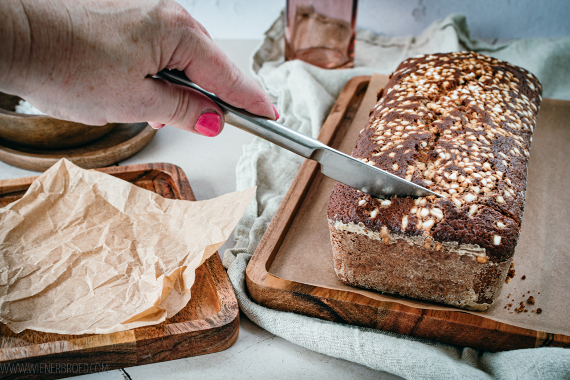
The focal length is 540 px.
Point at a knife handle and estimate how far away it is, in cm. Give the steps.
Location: (253, 122)
Edges: (159, 72), (317, 154)
Size in pixels = √((317 - 159)² + (154 - 72)²) = 178 px
Physical size ≈ 11.2 cm
Distance from the camera = focal length × physical size / size in pixels = 540 × 11.2 / 178 = 34.0 cm
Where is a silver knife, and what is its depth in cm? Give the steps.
Location: (310, 148)
Edges: (155, 76), (438, 196)
Size in pixels = √((438 - 155)² + (196 - 76)²) = 307 px
Physical size ≈ 19.7 cm
Distance from the camera = focal length × physical size / size in pixels = 540 × 19.7 / 307 = 34.7 cm
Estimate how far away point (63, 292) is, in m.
0.36
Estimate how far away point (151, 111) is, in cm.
32.2
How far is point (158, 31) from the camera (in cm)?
29.8
